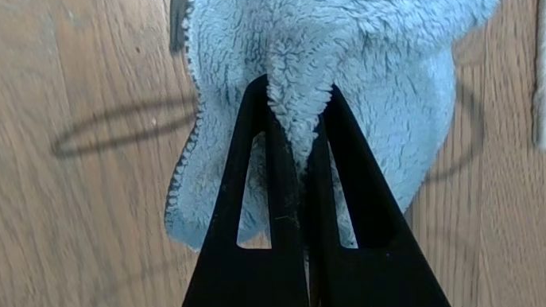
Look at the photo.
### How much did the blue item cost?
The photo doesn't show a price, so I can't tell what it cost.

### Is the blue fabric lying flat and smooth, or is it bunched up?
It is bunched up where the black fingers meet it.

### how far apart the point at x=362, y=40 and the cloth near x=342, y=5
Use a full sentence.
The point at x=362, y=40 and the cloth near x=342, y=5 sit about 0.4in from each other.

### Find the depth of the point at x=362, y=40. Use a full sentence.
The point at x=362, y=40 has a depth from the camera of 4.6in.

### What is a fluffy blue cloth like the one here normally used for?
Wiping and cleaning surfaces

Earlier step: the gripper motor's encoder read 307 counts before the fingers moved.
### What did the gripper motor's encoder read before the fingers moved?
The encoder read 307 counts.

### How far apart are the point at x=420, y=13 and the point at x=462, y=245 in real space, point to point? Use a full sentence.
As the crow flies, the point at x=420, y=13 to the point at x=462, y=245 is 10.1in.

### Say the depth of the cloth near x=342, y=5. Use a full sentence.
The cloth near x=342, y=5 has a depth from the camera of 4.5in.

